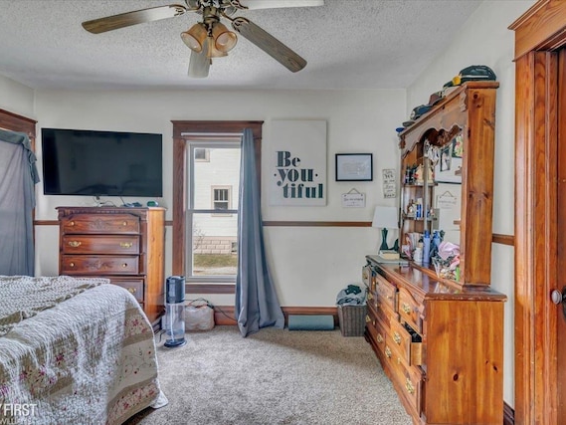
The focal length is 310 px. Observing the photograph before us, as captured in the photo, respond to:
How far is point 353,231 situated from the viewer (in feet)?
11.1

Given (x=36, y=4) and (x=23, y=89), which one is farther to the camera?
(x=23, y=89)

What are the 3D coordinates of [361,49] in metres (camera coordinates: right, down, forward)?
(0.63, -1.31, 2.51)

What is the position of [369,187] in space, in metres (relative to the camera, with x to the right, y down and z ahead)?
(0.94, -0.27, 3.38)

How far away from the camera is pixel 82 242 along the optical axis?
9.88 feet

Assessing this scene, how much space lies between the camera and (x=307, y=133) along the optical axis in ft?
11.1

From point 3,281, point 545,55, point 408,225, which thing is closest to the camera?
point 545,55

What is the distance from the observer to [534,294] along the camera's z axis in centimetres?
147

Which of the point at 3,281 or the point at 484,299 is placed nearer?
the point at 484,299

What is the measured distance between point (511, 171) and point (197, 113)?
9.71 ft

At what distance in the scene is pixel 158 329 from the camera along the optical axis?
3242 millimetres

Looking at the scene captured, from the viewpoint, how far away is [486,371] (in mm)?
1628

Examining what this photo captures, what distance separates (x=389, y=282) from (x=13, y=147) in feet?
12.3

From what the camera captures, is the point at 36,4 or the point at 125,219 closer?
the point at 36,4

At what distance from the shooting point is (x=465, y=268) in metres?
1.77

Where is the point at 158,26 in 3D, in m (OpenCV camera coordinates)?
(-0.88, -1.31, 2.25)

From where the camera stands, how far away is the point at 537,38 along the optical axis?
1.42 m

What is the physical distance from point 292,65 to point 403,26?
92 cm

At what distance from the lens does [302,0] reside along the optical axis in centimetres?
148

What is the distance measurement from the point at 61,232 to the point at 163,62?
1829mm

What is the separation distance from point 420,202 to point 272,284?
169cm

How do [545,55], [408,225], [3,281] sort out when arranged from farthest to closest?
[408,225]
[3,281]
[545,55]

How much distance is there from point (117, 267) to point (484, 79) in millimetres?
3223
